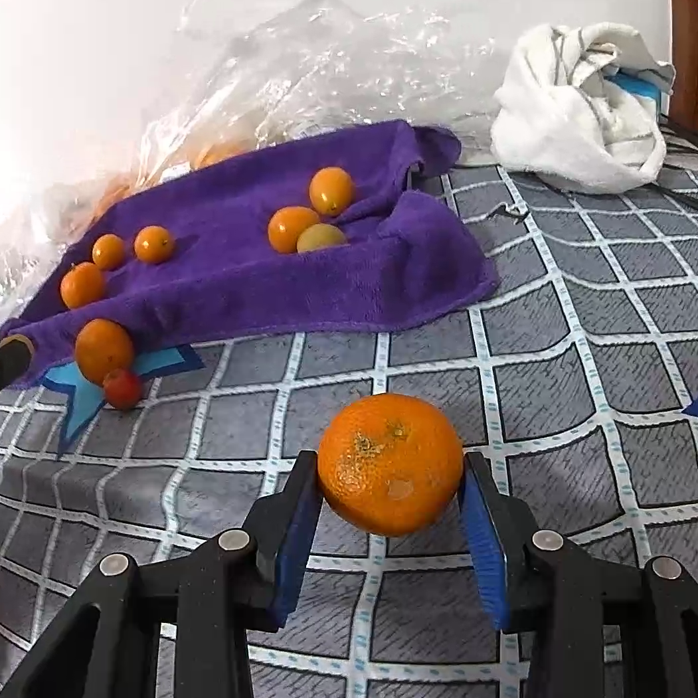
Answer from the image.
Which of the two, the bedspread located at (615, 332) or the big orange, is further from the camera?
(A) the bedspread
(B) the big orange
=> (A)
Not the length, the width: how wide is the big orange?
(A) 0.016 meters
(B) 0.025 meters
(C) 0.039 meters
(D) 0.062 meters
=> (C)
